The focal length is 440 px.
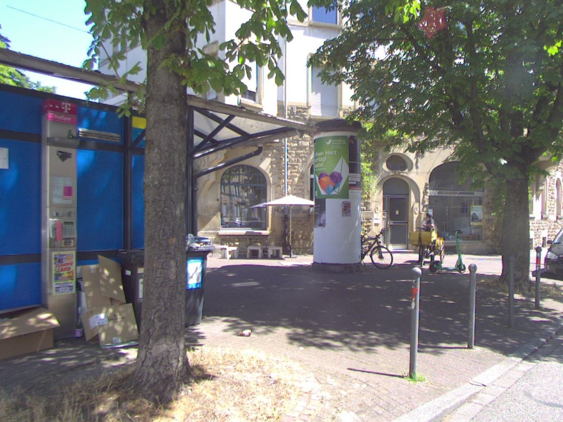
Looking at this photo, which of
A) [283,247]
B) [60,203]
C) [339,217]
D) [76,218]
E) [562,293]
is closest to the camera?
[60,203]

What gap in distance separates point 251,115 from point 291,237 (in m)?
11.9

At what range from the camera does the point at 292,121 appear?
5.87 metres

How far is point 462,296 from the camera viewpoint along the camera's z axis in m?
7.99

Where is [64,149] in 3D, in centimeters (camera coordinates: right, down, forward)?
(-236, -64, 486)

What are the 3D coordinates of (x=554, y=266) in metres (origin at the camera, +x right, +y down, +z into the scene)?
(7.56, 1.49, 11.76)

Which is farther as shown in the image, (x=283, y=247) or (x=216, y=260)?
(x=283, y=247)

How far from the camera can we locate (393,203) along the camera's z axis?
18.3m

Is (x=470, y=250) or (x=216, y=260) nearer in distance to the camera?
(x=216, y=260)

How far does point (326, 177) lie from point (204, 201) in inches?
241

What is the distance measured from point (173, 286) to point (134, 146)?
1.80 metres

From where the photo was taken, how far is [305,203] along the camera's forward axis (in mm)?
17229

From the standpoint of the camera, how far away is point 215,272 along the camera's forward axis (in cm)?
1107

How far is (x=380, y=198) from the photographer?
17.9m

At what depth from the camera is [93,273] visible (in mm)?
4994

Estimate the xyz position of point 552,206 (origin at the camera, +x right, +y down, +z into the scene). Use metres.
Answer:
(14.32, -0.25, 22.49)

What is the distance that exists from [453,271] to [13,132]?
10.7 m

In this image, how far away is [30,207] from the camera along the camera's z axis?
16.1 feet

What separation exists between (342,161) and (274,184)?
5.51 metres

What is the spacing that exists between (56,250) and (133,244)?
3.33 feet

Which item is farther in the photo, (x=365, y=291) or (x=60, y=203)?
(x=365, y=291)

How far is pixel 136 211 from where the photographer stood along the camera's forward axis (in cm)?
574

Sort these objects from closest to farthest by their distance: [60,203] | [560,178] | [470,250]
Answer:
[60,203] < [470,250] < [560,178]
